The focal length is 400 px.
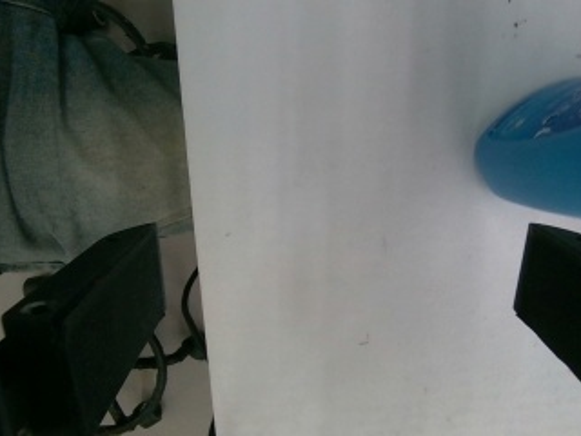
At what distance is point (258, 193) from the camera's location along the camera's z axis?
23.5cm

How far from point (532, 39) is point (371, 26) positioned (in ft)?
0.296

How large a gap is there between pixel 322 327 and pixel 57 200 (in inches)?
9.67

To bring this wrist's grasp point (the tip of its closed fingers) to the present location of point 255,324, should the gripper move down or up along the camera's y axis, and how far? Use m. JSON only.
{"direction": "down", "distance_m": 0.061}

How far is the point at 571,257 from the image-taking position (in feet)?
0.258

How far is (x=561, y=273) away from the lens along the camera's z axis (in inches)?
3.19

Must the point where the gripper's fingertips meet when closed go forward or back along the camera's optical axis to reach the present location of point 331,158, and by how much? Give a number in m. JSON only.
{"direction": "forward", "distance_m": 0.118}

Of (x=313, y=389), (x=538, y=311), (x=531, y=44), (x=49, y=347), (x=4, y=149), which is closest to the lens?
(x=49, y=347)

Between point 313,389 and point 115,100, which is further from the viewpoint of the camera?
point 115,100

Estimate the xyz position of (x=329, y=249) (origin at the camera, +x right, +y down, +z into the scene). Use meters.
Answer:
(0.024, 0.019, 0.240)

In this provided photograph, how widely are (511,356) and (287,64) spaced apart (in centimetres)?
23.0

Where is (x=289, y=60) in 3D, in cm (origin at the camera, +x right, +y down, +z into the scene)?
(0.0, -8.8, 22.0)

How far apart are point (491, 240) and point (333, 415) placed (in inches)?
6.01

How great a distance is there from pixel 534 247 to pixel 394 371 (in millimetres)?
190

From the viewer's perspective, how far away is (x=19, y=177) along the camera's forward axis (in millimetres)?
326

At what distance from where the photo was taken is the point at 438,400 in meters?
0.258

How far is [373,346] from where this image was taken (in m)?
0.252

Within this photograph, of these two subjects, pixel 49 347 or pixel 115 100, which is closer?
pixel 49 347

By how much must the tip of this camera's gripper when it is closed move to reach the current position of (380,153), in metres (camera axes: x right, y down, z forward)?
(0.040, -0.044, 0.116)

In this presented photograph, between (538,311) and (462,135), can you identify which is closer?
(538,311)

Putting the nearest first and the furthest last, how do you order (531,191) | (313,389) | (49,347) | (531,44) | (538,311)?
1. (49,347)
2. (538,311)
3. (531,191)
4. (531,44)
5. (313,389)

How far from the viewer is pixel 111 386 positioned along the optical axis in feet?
0.240

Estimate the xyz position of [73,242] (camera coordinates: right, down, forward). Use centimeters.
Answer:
(-19.1, 2.2, 35.4)

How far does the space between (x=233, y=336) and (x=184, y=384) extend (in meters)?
0.795

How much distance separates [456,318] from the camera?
246mm

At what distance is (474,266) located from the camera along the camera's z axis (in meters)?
0.240

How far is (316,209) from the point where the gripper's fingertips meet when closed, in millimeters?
124
